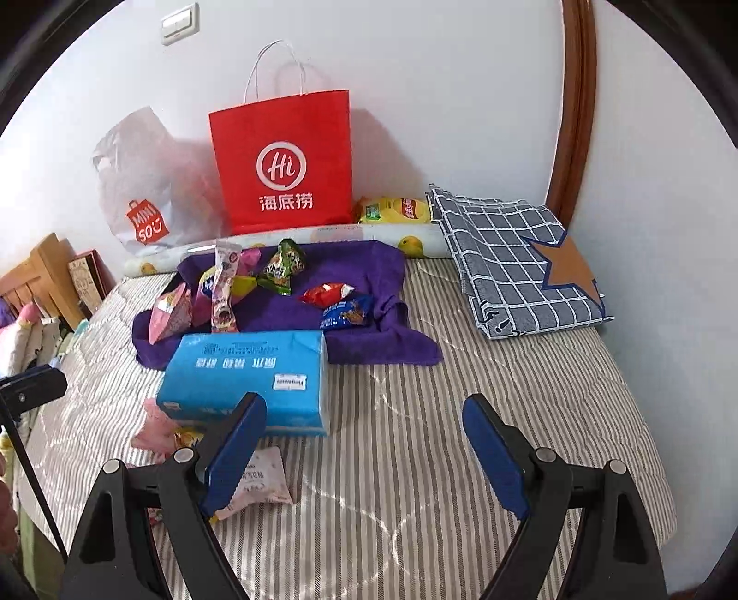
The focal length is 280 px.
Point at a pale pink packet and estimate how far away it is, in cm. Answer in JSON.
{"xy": [173, 307], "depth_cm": 27.7}
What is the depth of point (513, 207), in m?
0.464
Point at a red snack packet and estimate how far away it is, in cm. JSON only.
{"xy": [326, 294], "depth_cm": 33.8}
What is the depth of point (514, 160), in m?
0.473
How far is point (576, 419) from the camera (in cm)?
23.4
